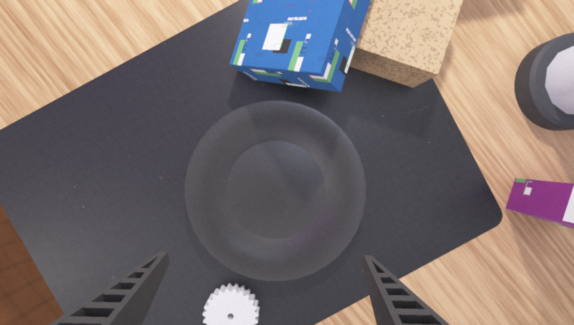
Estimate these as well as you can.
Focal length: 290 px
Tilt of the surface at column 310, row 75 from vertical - 1°
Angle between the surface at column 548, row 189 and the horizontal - 90°
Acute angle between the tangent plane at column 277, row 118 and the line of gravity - 77°
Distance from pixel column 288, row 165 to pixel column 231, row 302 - 5.6 inches
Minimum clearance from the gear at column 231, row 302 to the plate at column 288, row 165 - 0.6 inches
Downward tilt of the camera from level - 88°
